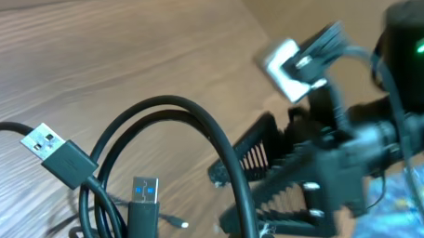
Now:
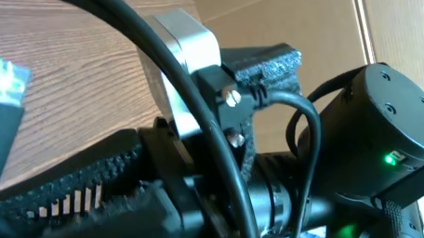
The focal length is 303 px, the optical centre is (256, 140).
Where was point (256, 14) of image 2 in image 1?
[314, 9]
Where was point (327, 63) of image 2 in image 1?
hidden
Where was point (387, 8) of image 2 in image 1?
out of view
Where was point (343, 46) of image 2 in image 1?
hidden
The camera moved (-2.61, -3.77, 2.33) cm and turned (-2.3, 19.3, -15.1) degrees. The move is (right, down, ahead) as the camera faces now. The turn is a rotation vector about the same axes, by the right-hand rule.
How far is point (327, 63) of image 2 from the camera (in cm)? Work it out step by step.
In image 1: hidden, so can't triangulate
Estimated depth ≈ 84.0 cm
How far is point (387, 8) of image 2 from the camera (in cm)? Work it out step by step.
In image 1: out of view, so can't triangulate
Estimated depth ≈ 74.5 cm
